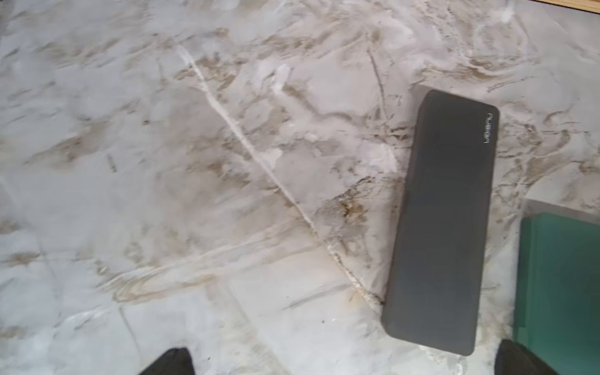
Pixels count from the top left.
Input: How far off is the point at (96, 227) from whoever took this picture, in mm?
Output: about 277 mm
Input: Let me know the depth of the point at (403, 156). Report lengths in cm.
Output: about 27.6 cm
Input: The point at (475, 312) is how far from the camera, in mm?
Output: about 220 mm
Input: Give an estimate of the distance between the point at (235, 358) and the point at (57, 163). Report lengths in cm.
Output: about 20.8 cm
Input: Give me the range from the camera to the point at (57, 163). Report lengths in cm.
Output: about 29.0 cm
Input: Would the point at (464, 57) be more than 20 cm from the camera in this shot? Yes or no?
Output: yes
